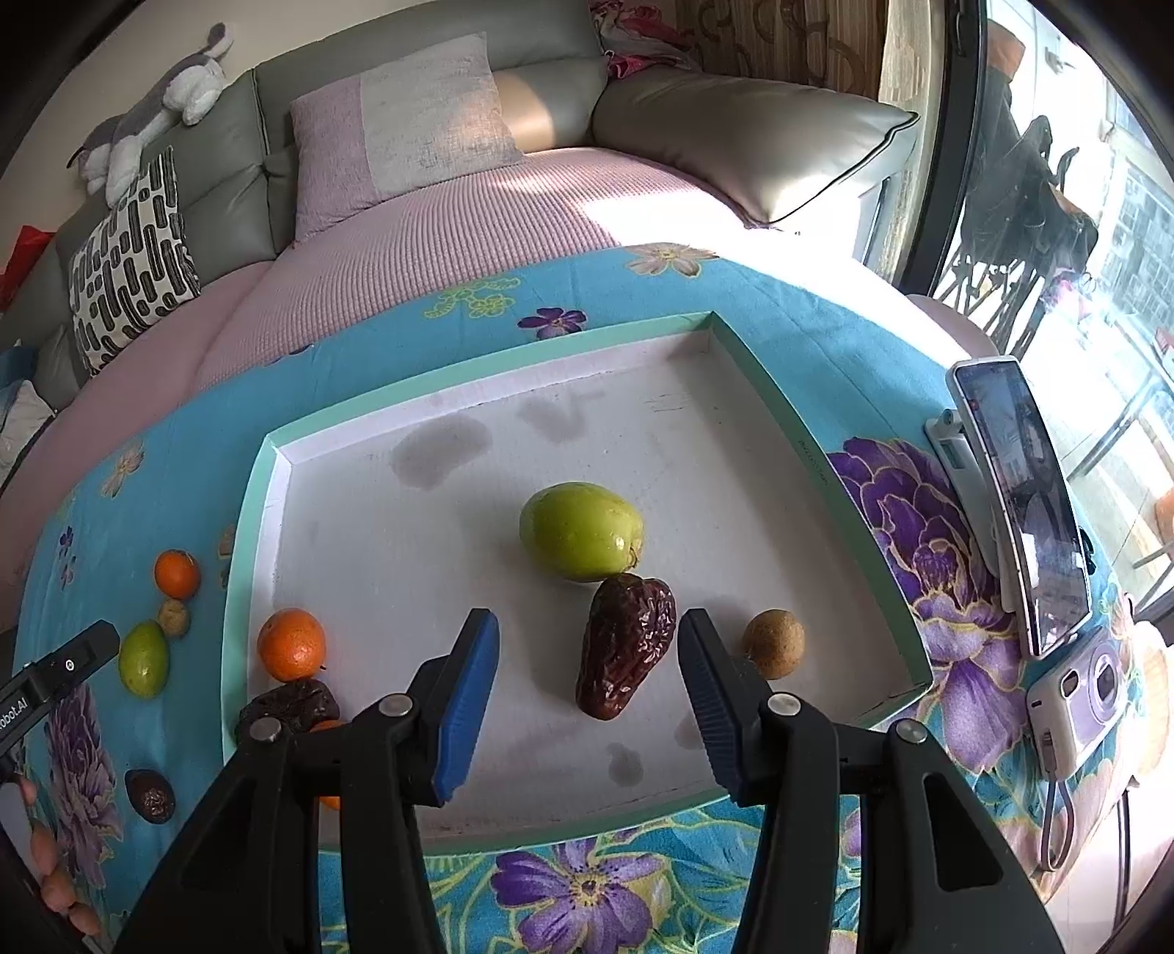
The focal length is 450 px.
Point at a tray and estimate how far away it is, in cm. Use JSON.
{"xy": [381, 508], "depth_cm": 22.4}
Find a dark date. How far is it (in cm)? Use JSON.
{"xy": [633, 614], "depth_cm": 15.0}
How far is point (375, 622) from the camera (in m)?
0.189
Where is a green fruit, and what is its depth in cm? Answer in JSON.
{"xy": [580, 531], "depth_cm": 16.6}
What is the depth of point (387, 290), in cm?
38.0
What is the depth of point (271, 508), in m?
0.222
